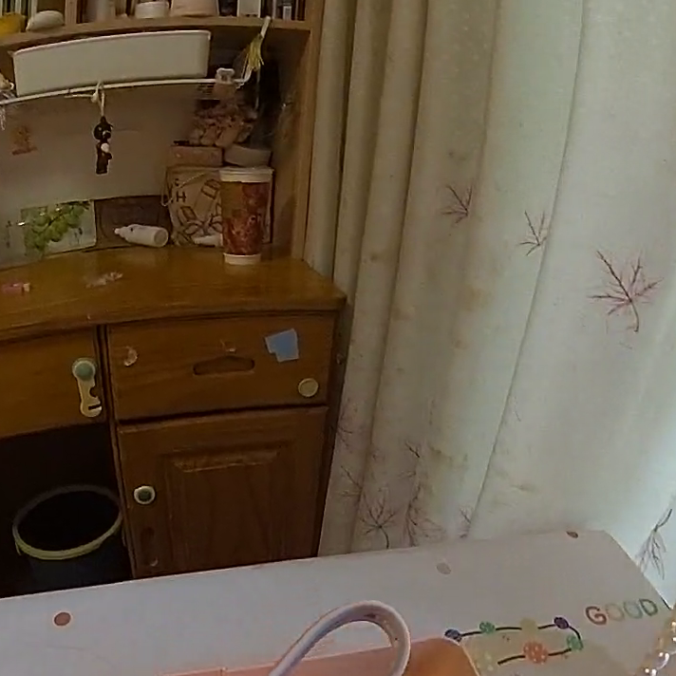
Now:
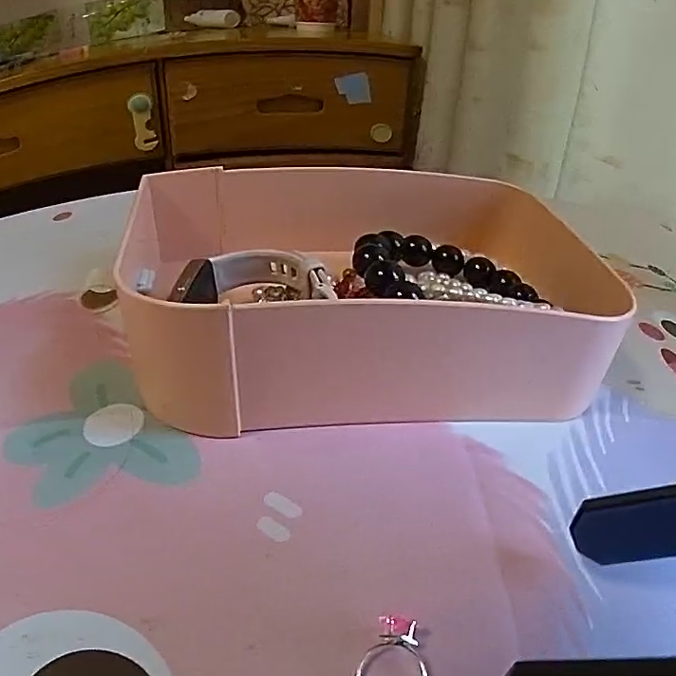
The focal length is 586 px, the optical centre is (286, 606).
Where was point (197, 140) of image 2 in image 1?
[138, 404]
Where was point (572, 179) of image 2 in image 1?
[491, 503]
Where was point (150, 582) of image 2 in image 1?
out of view
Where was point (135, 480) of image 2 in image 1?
out of view
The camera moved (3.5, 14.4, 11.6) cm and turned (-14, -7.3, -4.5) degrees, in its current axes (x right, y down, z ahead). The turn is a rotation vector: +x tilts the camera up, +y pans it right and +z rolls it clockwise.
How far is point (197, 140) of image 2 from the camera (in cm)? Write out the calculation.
Same point in image 1: (138, 404)
Lens distortion: too large to triangulate
Depth by eye ~ 60.4 cm
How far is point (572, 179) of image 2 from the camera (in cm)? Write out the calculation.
Same point in image 1: (491, 503)
Lens distortion: too large to triangulate
Depth by eye ~ 33.1 cm
